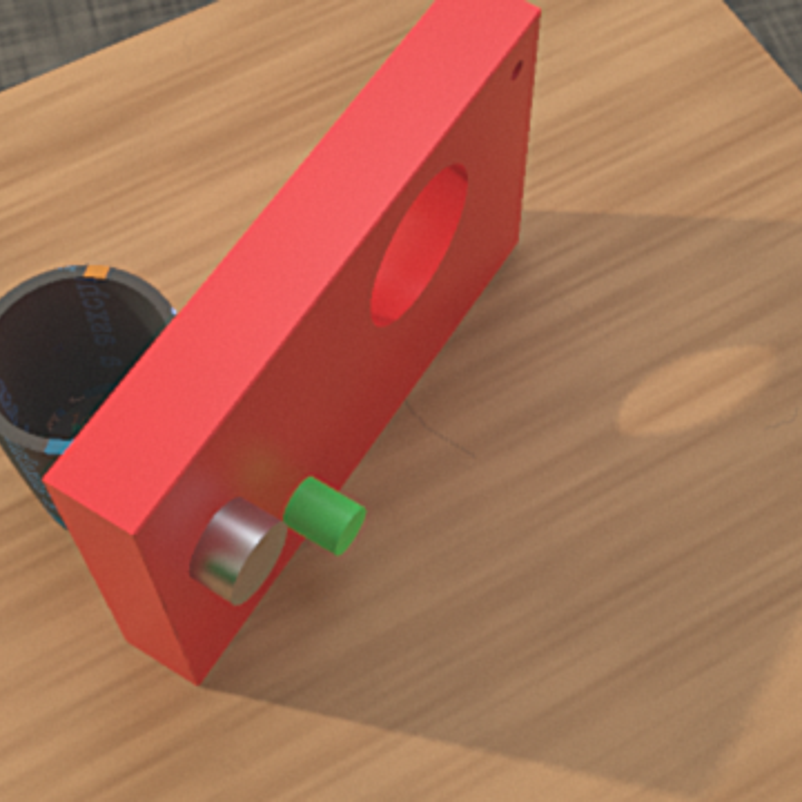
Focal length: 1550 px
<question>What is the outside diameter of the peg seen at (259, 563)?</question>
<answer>1.9cm</answer>
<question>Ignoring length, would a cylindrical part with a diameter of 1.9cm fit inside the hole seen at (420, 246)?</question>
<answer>yes</answer>
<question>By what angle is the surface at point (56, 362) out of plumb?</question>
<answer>3°</answer>
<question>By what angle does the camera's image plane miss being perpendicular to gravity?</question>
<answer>28°</answer>
